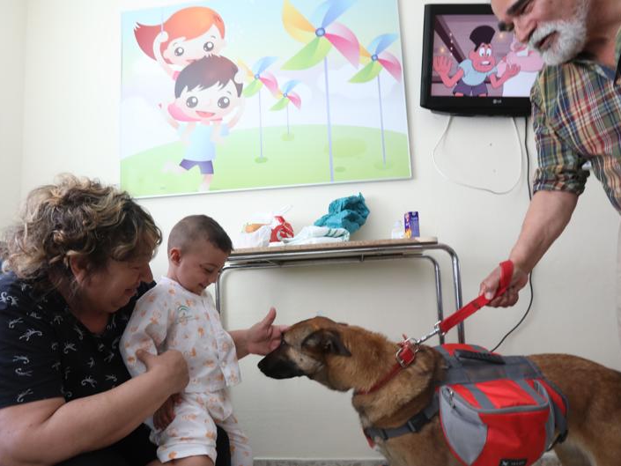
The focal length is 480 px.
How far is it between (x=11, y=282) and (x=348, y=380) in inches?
39.5

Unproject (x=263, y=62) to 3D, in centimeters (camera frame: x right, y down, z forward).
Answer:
(-27, -100, 279)

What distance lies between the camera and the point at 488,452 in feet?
4.46

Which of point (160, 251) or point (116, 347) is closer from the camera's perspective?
point (116, 347)

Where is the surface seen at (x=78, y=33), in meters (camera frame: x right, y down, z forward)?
(-1.49, -1.29, 3.08)

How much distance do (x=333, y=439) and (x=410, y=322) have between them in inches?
28.4

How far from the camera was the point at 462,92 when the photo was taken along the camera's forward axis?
8.48ft

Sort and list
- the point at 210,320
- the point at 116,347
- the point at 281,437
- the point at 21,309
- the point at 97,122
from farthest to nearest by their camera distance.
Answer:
the point at 97,122, the point at 281,437, the point at 210,320, the point at 116,347, the point at 21,309

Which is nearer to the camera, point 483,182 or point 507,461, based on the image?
point 507,461

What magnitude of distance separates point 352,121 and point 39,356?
2048mm

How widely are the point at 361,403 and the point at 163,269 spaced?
1.61 meters

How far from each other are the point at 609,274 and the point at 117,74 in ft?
9.99

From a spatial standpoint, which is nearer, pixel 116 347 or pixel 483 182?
pixel 116 347

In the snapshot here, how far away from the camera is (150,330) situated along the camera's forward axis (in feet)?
4.49

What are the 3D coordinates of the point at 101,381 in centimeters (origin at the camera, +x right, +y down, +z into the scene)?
(-52, 37, 119)

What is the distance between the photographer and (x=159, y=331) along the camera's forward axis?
1.39m

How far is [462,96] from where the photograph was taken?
257 cm

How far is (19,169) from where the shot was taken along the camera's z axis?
3.01m

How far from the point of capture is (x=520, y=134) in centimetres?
261

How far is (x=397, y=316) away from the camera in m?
2.53

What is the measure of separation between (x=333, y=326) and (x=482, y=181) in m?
1.39

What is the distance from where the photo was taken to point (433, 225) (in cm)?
258

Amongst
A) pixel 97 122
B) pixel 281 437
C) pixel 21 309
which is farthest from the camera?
pixel 97 122
